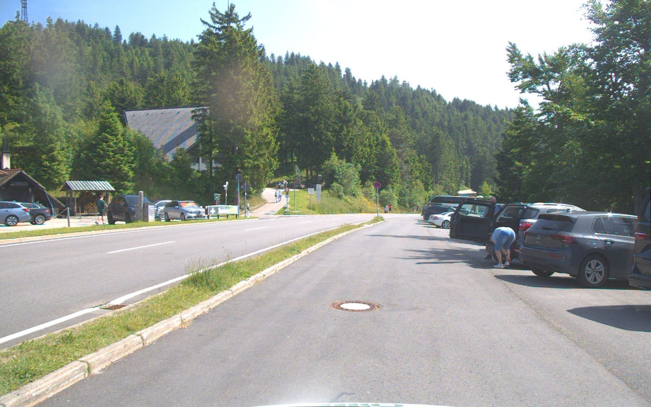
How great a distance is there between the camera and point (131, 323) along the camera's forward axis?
19.7ft

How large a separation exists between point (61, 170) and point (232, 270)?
148 feet

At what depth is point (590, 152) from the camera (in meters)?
18.7

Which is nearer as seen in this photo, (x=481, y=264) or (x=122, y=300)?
(x=122, y=300)

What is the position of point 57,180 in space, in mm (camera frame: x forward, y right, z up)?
(49041, -24524, 1657)

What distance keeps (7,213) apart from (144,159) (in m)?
25.3

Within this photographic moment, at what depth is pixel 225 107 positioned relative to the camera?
6028 cm

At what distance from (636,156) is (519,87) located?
1273cm

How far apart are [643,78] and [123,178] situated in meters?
47.4

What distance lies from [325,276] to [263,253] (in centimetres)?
324

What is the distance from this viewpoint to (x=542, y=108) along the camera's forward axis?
90.1 ft

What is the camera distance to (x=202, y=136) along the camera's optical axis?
7091 centimetres

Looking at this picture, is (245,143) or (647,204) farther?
(245,143)

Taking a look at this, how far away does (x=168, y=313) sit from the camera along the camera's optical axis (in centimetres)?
676

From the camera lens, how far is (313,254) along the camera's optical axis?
15.3 metres

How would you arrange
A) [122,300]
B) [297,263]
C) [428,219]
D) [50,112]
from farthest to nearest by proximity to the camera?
[50,112] > [428,219] > [297,263] > [122,300]

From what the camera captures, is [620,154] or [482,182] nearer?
[620,154]

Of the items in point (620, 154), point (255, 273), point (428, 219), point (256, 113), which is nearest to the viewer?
point (255, 273)

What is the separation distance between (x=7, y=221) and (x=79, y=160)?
2165cm

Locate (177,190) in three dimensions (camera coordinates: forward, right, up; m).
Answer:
(57.87, -16.26, 0.96)

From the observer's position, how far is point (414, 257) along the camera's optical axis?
15.2 metres

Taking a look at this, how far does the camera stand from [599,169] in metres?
20.7

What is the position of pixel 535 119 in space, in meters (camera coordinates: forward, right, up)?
(27.96, 10.46, 3.92)
